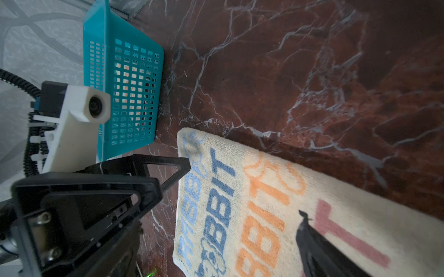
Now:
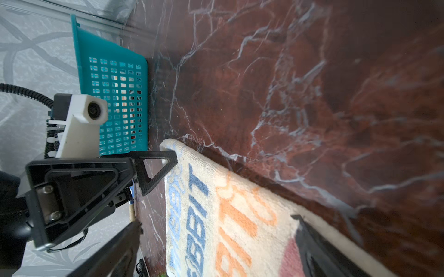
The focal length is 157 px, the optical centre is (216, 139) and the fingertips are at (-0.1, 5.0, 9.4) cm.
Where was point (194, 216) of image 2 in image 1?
[217, 197]
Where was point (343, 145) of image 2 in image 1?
[374, 113]
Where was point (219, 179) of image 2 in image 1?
[248, 158]
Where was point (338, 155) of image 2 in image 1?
[369, 121]
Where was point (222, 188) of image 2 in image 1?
[251, 168]
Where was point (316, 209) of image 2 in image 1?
[347, 166]
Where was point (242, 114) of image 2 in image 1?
[279, 96]
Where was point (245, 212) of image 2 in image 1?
[276, 186]
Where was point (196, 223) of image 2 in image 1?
[219, 203]
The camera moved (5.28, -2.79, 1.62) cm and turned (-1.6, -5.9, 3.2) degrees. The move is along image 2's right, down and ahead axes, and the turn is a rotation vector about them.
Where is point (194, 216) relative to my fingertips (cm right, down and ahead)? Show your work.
In image 1: (217, 197)
Lens distortion: small
With the camera's turn undone = (217, 197) rotated by (1.6, 5.9, -3.2) degrees = (236, 192)
Shift in x = 236 − 194 = 42 px
Pixels from centre = 236 − 216 = 20 px
Depth = (focal length × move right − pixels from centre × move ahead) ÷ shift = (157 × 5.28 − 20 × 1.62) ÷ 42 = (828.96 − 32.4) ÷ 42 = 796.56 ÷ 42 = 19.0 cm
Right of the camera ≈ -2.6 cm
Down from the camera ≈ 8.8 cm
From the fingertips = (right, down, depth) − fingertips = (-2.6, 8.8, 19.0) − (-0.1, 5.0, 9.4) = (-2.5, 3.8, 9.6) cm
If I closed now, would that point be between the fingertips? no
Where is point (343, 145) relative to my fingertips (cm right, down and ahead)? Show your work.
In image 1: (374, 113)
Lens distortion: small
With the camera's turn undone = (374, 113) rotated by (1.6, 5.9, -3.2) degrees = (409, 95)
Shift in x = 409 − 343 = 66 px
Pixels from centre = 409 − 216 = 193 px
Depth = (focal length × move right − pixels from centre × move ahead) ÷ shift = (157 × 5.28 − 193 × 1.62) ÷ 66 = (828.96 − 312.66) ÷ 66 = 516.3 ÷ 66 = 7.8 cm
Right of the camera = (x − centre x) × depth ÷ focal length = (343 − 216) × 7.8 ÷ 157 = 6.3 cm
Down from the camera = (y − centre y) × depth ÷ focal length = (145 − 139) × 7.8 ÷ 157 = 0.3 cm
From the fingertips = (right, down, depth) − fingertips = (6.3, 0.3, 7.8) − (-0.1, 5.0, 9.4) = (6.4, -4.7, -1.6) cm
If I closed now, would that point be between the fingertips? no
